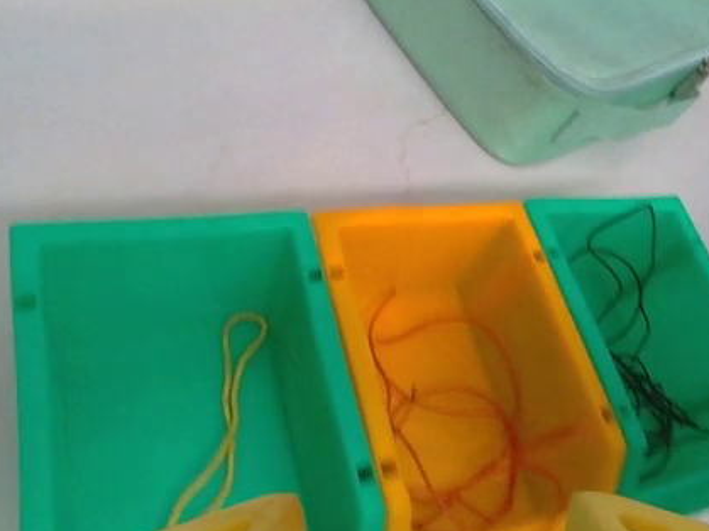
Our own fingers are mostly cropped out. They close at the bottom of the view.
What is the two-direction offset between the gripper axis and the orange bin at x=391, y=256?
2.0 centimetres to the left, 6.9 centimetres down
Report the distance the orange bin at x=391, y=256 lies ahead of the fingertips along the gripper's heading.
around 25.4 centimetres
